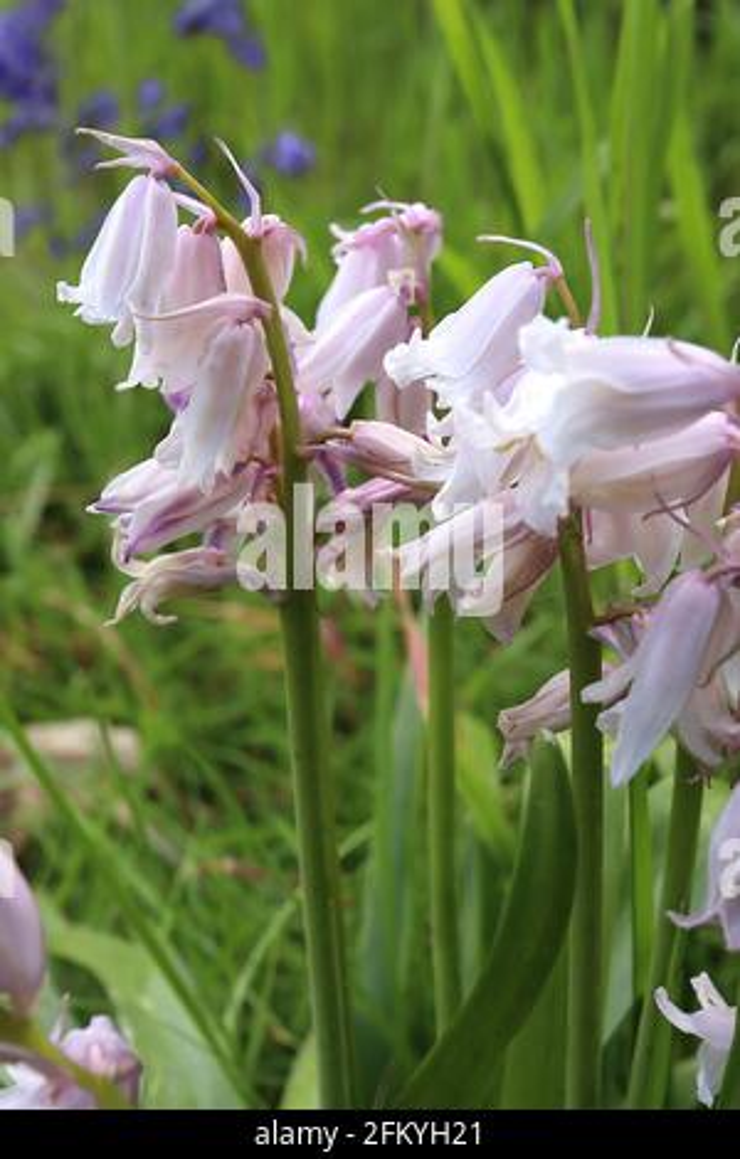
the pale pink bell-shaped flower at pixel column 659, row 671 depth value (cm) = 27
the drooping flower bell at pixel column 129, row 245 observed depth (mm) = 290
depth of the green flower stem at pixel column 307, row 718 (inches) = 12
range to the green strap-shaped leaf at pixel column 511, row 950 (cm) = 30
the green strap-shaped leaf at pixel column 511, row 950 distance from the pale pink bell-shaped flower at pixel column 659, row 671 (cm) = 4
